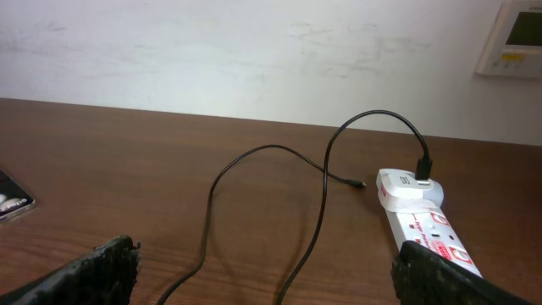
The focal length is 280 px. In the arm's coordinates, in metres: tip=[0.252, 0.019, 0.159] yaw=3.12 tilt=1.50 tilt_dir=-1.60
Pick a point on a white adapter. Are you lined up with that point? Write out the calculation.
White adapter: pixel (406, 186)
Going straight down, the gripper lands: below the image
Offset right in the image ≈ 0.171 m
Offset up in the image ≈ 0.206 m
Image right, in the arm's axes = (cos(yaw), sin(yaw)) = (cos(3.12), sin(3.12)) = (-1.000, 0.022)
Image up, in the arm's axes = (-sin(yaw), cos(yaw)) = (-0.022, -1.000)
Move = offset right × image right + offset up × image up = 0.171 × (-1.000, 0.022) + 0.206 × (-0.022, -1.000) = (-0.176, -0.202) m
Goal = tip + move = (0.252, 0.019) + (-0.176, -0.202) = (0.076, -0.183) m
Length of the move = √((-0.176)² + (-0.202)²) = 0.268 m
Lined up (within 0.02 m)? 0.268 ≥ 0.02, so no
